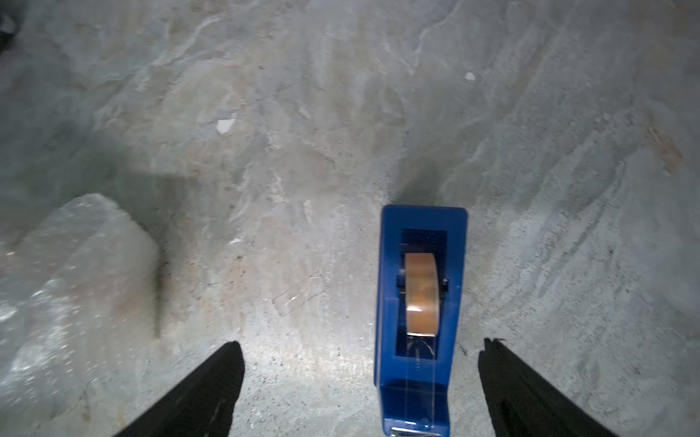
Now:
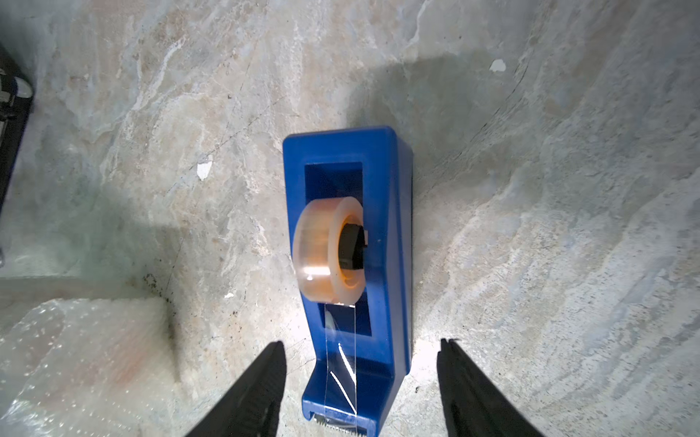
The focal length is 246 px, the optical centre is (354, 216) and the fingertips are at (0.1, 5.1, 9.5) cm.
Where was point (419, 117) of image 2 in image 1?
[418, 102]
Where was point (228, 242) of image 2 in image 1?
[241, 190]
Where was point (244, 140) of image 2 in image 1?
[271, 103]
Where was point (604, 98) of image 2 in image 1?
[528, 104]
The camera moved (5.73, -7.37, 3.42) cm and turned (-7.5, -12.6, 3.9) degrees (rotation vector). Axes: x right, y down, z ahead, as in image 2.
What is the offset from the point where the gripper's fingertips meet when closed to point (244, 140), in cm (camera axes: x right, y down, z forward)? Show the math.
Match in image 1: (271, 103)
Lens distortion: small
With the camera's turn undone = (271, 103) rotated by (7.5, 12.6, -3.9) degrees = (316, 73)
Disparity in x = 316 - 244 = 72 px
Pixels from centre = 316 - 354 = -38 px
Depth = (focal length * move right - pixels from centre * move ahead) / disparity = (246 * 5.73 - (-38) * 3.42) / 72 = (1409.58 - (-129.96)) / 72 = 1539.54 / 72 = 21.4 cm
Right of the camera: about -9.6 cm
Down from the camera: about -6.2 cm
From the fingertips = (right, down, depth) - fingertips = (-9.6, -6.2, 21.4) - (0.1, 5.1, 9.5) = (-9.7, -11.3, 11.9) cm
Between the fingers? no
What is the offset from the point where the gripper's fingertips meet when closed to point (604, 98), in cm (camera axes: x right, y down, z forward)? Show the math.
Match in image 1: (528, 104)
Lens distortion: small, but non-square pixels can throw off triangulation
Estimated depth: about 14.0 cm
Right of the camera: about 14.2 cm
Down from the camera: about -6.3 cm
From the fingertips = (right, down, depth) - fingertips = (14.2, -6.3, 14.0) - (0.1, 5.1, 9.5) = (14.1, -11.4, 4.5) cm
Between the fingers? no
